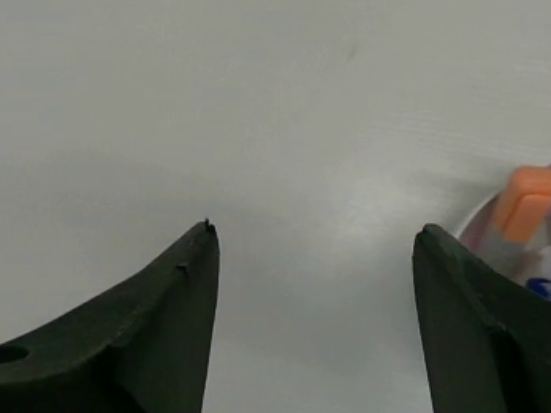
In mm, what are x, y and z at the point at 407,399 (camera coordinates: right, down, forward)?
(87, 126, 414)

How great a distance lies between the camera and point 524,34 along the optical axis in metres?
0.414

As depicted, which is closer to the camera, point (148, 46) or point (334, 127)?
point (334, 127)

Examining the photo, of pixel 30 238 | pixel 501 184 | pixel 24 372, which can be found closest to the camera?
pixel 24 372

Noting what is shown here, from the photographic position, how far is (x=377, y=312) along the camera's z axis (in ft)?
1.381

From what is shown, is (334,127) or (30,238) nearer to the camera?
(334,127)

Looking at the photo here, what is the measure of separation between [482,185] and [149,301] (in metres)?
0.353

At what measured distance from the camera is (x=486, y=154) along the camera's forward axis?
41.4cm

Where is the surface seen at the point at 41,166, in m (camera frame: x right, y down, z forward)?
(-0.171, -0.030, 0.471)

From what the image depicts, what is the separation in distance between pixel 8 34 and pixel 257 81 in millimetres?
200

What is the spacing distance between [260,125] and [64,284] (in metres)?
0.179

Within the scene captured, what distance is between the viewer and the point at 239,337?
1.431 feet

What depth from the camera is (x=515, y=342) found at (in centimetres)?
7.7

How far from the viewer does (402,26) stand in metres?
0.430

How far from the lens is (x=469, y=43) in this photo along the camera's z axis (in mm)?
421

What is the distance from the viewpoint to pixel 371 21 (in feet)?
1.425

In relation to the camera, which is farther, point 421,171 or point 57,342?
point 421,171

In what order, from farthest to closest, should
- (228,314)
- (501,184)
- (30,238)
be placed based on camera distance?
(30,238) > (228,314) > (501,184)

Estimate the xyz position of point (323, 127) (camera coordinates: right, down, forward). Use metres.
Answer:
(0.034, -0.056, 0.435)

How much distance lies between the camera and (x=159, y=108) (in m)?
0.458

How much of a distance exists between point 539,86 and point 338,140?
0.144 metres

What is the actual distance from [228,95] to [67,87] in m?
0.124

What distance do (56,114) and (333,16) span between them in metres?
0.217
